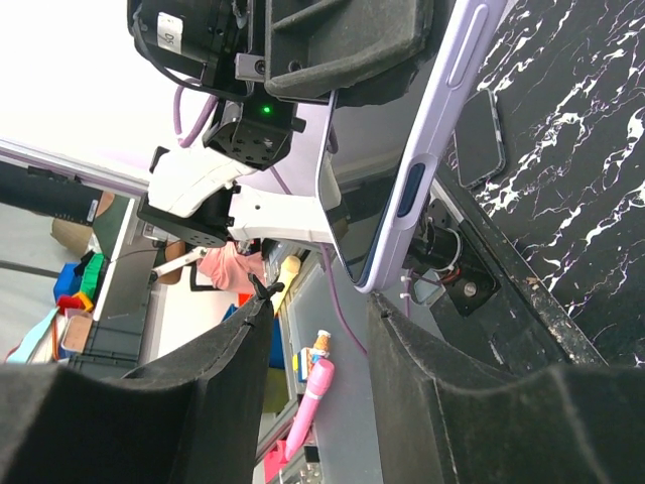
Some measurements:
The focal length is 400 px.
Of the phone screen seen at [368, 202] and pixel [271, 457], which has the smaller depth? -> Going with the phone screen seen at [368, 202].
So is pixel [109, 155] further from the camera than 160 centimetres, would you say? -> no
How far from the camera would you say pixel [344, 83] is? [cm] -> It's about 13.4 centimetres away.
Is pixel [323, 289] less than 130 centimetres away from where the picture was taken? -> yes
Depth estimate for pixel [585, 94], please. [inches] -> Pixel [585, 94] sits about 18.3 inches away.
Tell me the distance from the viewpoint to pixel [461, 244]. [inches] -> 22.1 inches or so.
